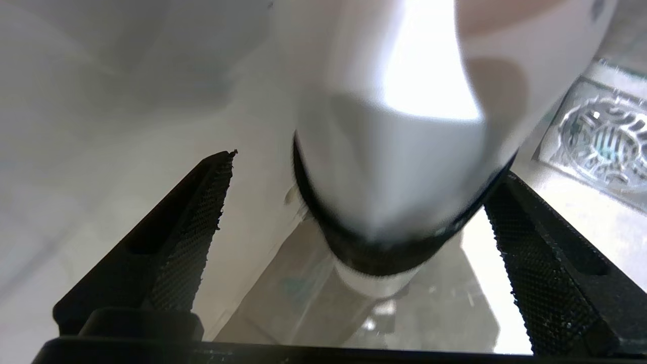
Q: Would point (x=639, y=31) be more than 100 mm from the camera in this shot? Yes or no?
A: Yes.
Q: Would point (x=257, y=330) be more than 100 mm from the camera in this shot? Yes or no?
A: Yes.
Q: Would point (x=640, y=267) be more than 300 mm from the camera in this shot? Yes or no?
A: No.
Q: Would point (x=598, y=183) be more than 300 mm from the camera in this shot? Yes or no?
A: No.
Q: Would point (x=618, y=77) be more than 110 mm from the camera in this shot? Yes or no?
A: Yes.
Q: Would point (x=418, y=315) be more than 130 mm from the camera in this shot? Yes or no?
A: Yes.
